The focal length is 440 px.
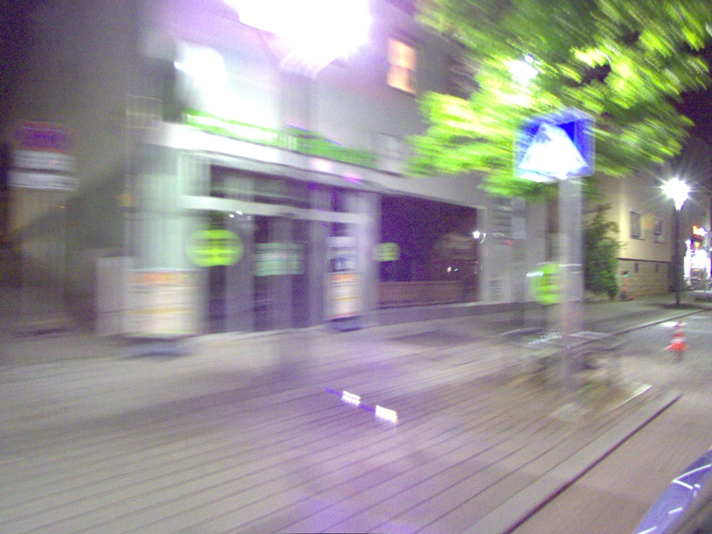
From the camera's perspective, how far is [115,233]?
7.87 meters

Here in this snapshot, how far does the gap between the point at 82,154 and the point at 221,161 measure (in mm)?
5043

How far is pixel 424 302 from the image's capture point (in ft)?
36.8

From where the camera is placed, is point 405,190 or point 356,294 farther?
point 405,190

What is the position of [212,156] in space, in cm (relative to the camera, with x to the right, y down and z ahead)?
(-215, -159, 647)

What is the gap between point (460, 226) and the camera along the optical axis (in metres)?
13.2

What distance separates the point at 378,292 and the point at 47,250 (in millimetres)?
10624

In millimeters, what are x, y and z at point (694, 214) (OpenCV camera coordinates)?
(22067, -3288, 29982)

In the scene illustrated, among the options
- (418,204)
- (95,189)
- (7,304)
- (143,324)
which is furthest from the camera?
(418,204)

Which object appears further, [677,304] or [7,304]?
[677,304]

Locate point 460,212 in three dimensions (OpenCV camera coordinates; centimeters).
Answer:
(308, -155, 1317)

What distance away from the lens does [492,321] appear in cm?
1072

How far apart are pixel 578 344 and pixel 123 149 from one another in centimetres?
884

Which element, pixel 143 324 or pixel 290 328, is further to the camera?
pixel 290 328

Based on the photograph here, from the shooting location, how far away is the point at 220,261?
7546 mm

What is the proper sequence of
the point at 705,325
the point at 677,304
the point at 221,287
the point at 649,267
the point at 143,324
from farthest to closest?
the point at 649,267
the point at 677,304
the point at 221,287
the point at 705,325
the point at 143,324

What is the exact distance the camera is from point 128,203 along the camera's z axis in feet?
23.9

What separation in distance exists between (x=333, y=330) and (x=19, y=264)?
12007mm

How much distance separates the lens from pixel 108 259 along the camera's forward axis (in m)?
6.81

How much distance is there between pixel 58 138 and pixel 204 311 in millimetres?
7030

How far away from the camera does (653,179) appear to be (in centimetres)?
2328

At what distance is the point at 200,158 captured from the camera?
275 inches

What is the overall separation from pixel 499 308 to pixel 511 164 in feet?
26.5
